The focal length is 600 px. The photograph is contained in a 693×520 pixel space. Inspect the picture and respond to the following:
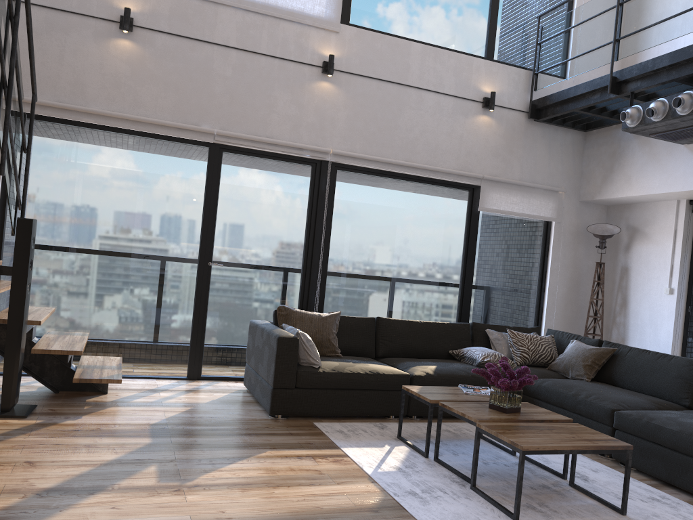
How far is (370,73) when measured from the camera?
5.59 m

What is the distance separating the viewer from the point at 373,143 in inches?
222

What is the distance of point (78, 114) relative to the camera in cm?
473

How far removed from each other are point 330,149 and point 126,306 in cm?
223

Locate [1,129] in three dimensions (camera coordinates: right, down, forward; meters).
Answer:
(-1.81, -0.73, 3.15)

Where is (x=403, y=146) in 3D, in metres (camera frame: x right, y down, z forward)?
(0.54, -1.17, 5.74)

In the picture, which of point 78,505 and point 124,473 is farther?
point 124,473

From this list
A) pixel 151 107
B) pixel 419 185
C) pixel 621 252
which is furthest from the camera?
pixel 621 252

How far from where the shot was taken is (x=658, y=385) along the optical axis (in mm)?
4398

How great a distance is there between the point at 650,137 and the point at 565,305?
6.65 feet

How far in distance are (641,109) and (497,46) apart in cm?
180

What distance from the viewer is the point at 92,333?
490 cm

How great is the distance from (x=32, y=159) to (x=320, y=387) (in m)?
2.87

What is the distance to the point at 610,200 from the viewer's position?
20.5ft

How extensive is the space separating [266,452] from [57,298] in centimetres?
244

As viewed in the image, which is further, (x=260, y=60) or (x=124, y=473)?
(x=260, y=60)

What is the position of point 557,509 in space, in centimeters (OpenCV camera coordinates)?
(105, 119, 297)

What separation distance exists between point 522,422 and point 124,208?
351 centimetres

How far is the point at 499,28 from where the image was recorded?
6135 mm

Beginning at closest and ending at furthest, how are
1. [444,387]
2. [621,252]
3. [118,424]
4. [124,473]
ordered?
[124,473] → [118,424] → [444,387] → [621,252]

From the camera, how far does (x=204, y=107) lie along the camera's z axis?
16.6ft

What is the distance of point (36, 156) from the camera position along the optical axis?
15.4 feet

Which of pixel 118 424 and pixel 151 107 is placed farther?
pixel 151 107
